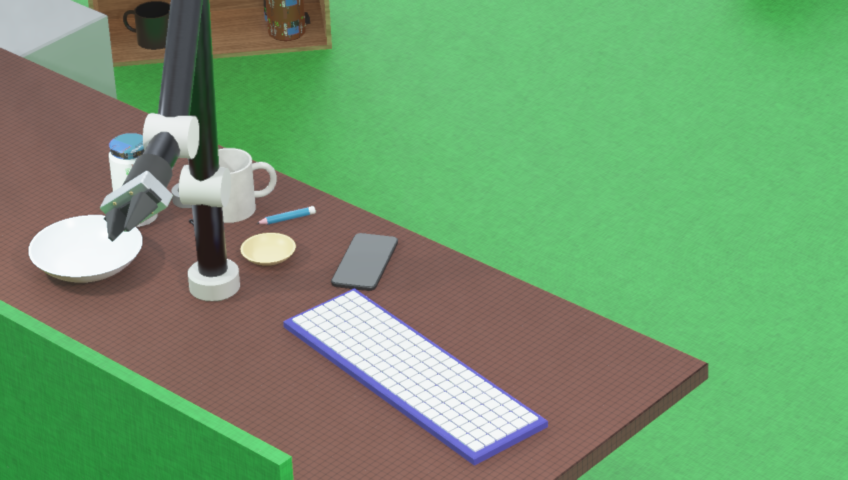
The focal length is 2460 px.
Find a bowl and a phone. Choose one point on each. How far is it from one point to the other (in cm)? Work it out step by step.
Bowl: at (83, 250), depth ≈ 376.2 cm
Phone: at (364, 262), depth ≈ 370.0 cm
Offset across the image ≈ 43.2 cm
Depth offset = 376.2 - 370.0 = 6.2 cm
Total distance = sqrt(offset across the image^2 + depth offset^2) = sqrt(43.2^2 + 6.2^2) = 43.6 cm
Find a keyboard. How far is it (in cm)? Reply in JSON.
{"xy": [416, 376], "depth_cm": 343.2}
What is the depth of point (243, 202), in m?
3.81
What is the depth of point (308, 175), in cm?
526.5
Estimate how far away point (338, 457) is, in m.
3.31
